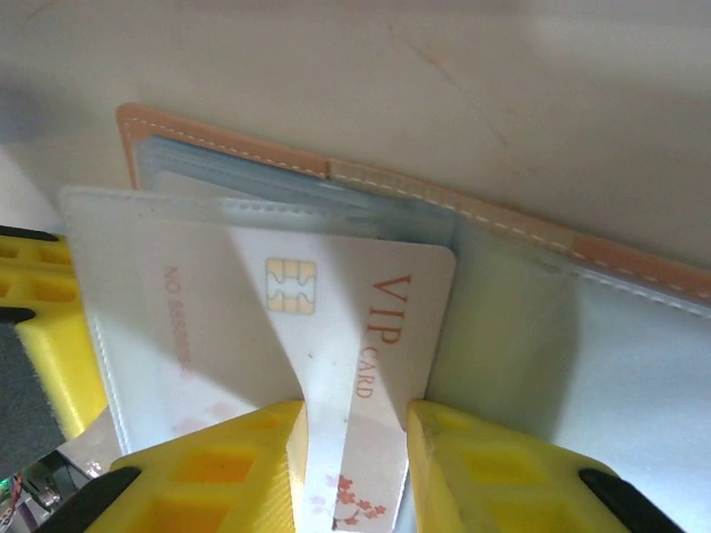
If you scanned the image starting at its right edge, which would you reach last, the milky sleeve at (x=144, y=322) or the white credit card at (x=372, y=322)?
The milky sleeve

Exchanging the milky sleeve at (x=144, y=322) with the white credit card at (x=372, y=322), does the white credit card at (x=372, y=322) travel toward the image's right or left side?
Left

